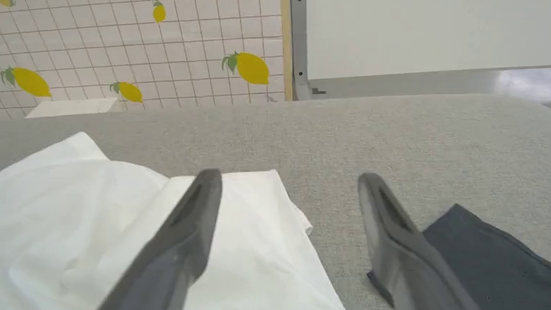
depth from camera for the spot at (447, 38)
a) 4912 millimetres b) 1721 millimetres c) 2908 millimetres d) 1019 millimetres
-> d) 1019 millimetres
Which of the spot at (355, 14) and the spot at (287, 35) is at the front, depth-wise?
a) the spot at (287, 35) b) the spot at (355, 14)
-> a) the spot at (287, 35)
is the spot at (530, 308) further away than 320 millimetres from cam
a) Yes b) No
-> b) No
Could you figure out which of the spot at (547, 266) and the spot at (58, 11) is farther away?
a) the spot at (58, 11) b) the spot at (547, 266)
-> a) the spot at (58, 11)
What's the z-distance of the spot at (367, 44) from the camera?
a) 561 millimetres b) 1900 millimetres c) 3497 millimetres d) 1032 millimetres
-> d) 1032 millimetres
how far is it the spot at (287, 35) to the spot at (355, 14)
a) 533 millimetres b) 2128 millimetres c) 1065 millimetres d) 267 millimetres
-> d) 267 millimetres
